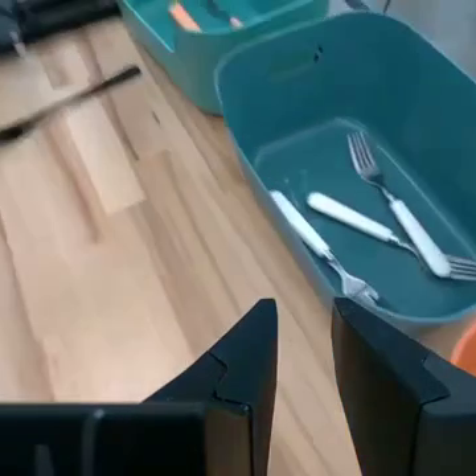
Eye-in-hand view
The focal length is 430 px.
the blue bin at pixel (345, 74) in-plane TCP correction (centimetres; count right and up as positive) = (+6.7, +6.1)
viewer distance to the silver fork at pixel (448, 266) (centimetres) = 38.0
remaining TCP advance to the blue bin at pixel (345, 74) (centimetres) = 36.4
